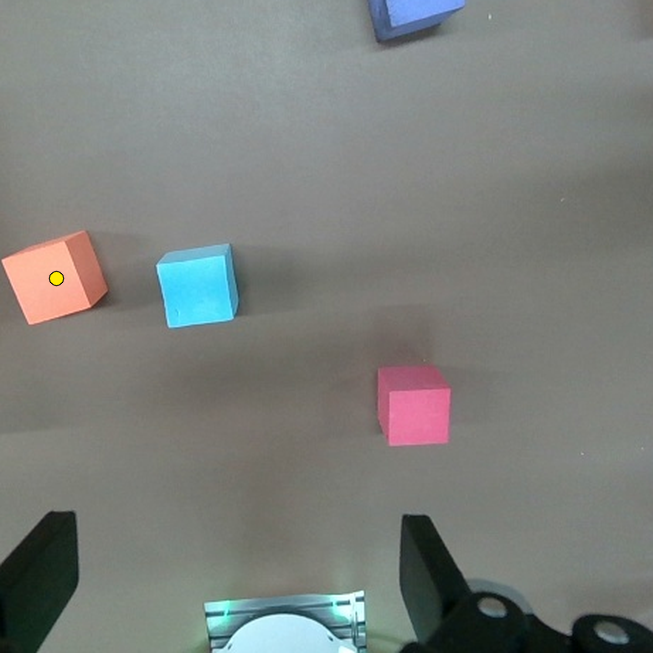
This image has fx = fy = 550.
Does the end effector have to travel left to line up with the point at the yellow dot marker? Yes.
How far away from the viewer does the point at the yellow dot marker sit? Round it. 47 cm.
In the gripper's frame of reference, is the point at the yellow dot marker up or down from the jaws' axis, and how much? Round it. 7 cm up.
